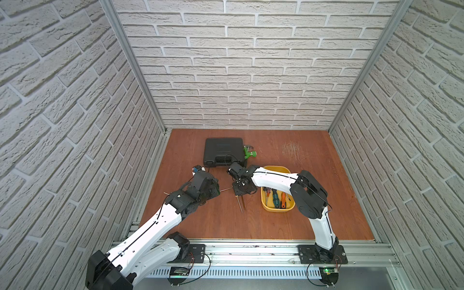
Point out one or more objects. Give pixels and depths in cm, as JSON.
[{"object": "green plastic nozzle tool", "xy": [253, 154], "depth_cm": 106.3}, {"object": "aluminium front rail frame", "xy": [248, 259], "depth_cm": 74.6}, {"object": "black plastic tool case", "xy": [219, 152], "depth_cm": 102.3}]
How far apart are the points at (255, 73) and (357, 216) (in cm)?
90.2
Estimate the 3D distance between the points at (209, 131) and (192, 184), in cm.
67.2
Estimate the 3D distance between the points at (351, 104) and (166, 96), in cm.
111.7
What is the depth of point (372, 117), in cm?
88.9
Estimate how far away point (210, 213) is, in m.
0.862
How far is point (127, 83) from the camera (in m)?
0.867
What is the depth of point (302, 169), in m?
1.032
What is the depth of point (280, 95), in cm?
106.2
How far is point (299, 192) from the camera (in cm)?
51.8
